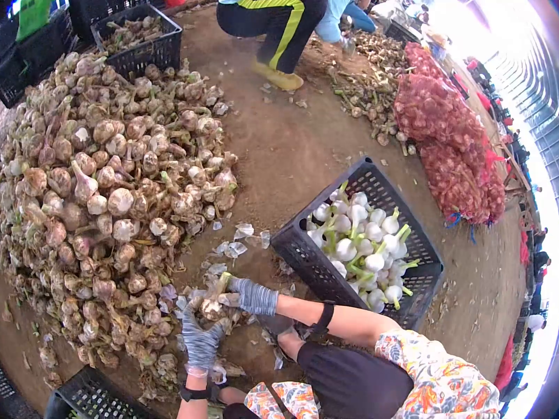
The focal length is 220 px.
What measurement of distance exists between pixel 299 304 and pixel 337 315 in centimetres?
7.9

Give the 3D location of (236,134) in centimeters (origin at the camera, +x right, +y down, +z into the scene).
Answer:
(-14.7, -26.0, 70.2)

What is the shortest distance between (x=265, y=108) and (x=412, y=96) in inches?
26.48

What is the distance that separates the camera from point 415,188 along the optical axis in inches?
35.08

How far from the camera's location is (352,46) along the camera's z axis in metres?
0.81

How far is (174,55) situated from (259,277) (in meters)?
0.93

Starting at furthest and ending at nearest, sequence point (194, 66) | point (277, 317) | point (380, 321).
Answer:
point (194, 66)
point (277, 317)
point (380, 321)

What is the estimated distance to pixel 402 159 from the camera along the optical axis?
2.958 feet

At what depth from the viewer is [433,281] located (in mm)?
492

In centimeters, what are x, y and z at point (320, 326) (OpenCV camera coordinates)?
(8.5, 23.3, 37.9)

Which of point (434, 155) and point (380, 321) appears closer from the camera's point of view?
point (380, 321)

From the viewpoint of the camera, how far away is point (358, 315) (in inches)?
13.81

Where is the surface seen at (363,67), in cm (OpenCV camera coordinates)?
(56.8, -94.0, 111.4)

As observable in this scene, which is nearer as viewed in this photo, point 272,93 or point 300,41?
point 300,41

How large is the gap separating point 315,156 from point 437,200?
2.357 ft

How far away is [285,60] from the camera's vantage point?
0.70m

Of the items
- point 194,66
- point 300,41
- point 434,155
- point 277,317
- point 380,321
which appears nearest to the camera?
point 380,321

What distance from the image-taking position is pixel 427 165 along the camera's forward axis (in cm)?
89.9

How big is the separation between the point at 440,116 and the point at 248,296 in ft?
3.31

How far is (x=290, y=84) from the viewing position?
829 mm

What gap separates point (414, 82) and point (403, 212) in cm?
70.7

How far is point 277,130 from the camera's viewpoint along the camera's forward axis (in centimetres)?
73.2
